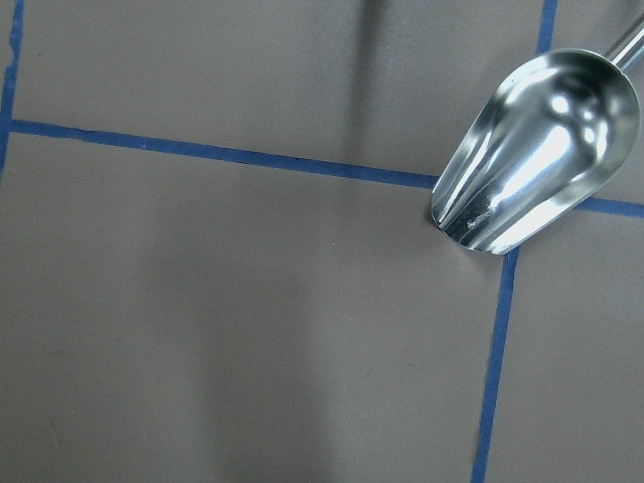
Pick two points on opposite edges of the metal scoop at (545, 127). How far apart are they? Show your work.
True size ≈ 9.7 cm
Edge pixels: (508, 76), (593, 192)
Apparent size = √((593 - 508)² + (192 - 76)²) = 144 px
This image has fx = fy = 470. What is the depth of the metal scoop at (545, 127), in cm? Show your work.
Distance from the camera = focal length · true size / apparent size = 470 · 9.7 / 144 = 31.7 cm
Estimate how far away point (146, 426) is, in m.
0.362
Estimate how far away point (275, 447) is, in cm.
35.8
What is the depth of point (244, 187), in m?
0.356
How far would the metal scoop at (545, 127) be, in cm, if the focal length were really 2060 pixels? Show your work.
Distance from the camera = focal length · true size / apparent size = 2060 · 9.7 / 144 = 138.8 cm
